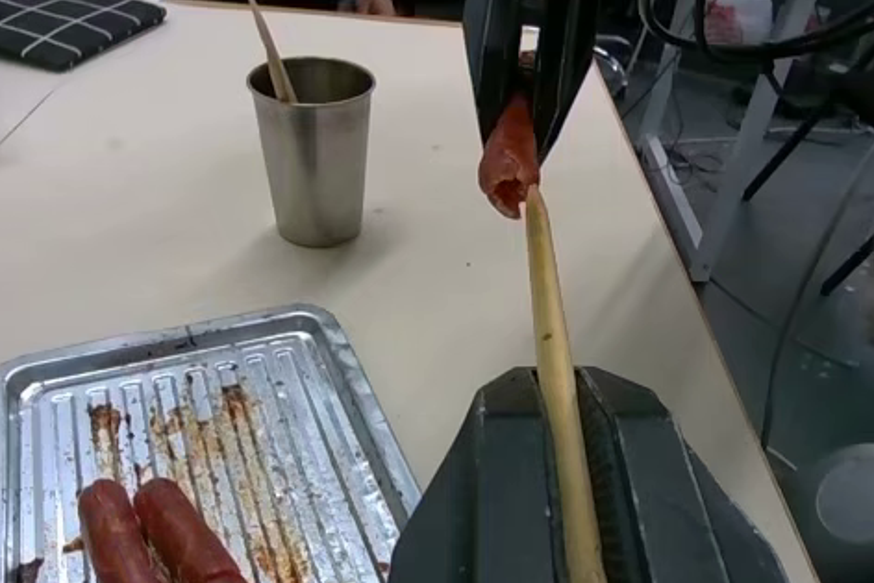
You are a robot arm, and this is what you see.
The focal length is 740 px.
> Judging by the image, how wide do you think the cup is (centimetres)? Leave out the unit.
5.1
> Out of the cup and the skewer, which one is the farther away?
cup
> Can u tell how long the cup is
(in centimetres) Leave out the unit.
10.0
